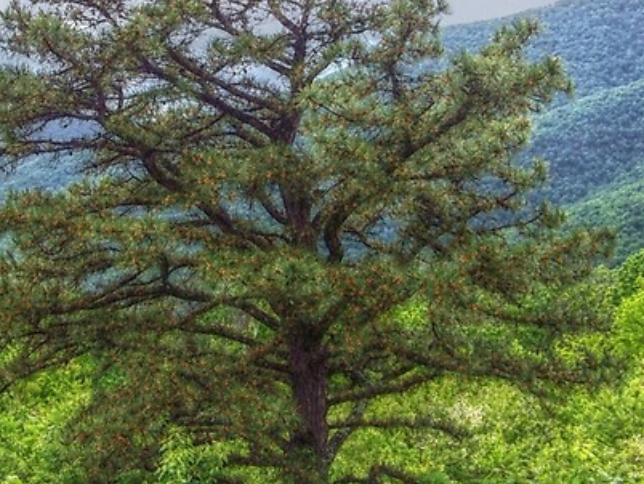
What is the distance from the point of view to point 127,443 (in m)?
11.6

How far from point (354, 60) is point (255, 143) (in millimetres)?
2069

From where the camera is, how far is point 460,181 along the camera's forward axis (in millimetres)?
12330

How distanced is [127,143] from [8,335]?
314cm

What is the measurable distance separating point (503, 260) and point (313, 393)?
353cm

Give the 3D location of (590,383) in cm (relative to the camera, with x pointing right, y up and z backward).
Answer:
(376, -199, -1291)

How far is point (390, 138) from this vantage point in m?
12.0

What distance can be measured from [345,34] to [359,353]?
4834 mm

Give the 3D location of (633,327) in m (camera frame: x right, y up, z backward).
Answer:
(14.87, -4.07, -43.96)

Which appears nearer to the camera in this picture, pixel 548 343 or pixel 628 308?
pixel 548 343

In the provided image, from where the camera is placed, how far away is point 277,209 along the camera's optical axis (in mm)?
13789

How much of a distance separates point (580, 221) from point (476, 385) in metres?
3.52

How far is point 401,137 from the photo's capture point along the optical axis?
39.0 feet

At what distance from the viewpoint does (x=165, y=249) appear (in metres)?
11.7

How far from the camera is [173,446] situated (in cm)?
1002

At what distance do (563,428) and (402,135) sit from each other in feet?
47.7

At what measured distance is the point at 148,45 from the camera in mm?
11566

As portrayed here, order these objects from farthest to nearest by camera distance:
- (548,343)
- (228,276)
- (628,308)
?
1. (628,308)
2. (548,343)
3. (228,276)

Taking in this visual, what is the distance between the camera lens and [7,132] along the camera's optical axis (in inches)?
456

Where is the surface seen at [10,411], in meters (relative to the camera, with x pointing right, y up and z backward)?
(-8.52, -4.61, -23.89)

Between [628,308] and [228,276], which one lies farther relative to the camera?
[628,308]

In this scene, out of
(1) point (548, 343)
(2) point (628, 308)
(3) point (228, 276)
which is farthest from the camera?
(2) point (628, 308)
